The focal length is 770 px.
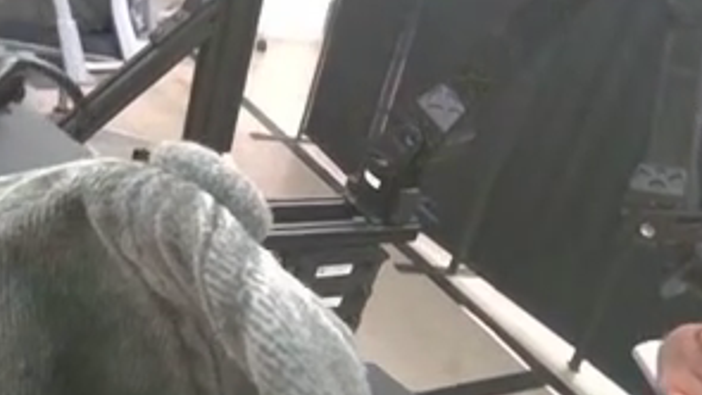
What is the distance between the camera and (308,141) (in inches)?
134.70

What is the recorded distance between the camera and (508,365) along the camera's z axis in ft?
7.519

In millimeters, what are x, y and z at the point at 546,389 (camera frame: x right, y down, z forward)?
(552, 551, 2229)

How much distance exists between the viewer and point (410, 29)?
287.2cm

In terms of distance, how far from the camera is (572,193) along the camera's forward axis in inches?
93.42

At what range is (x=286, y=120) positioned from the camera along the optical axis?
3.518 meters

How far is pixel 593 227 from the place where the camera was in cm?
231.9

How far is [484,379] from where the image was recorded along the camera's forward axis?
218.5cm

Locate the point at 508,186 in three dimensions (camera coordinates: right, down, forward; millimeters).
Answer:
(496, -29, 2563)

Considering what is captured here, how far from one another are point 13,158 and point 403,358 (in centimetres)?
196.6

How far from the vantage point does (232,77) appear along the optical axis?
25.36 inches

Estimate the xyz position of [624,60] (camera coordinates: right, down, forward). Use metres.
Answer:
(0.729, -0.363, 2.201)

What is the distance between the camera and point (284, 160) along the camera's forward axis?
325.9cm
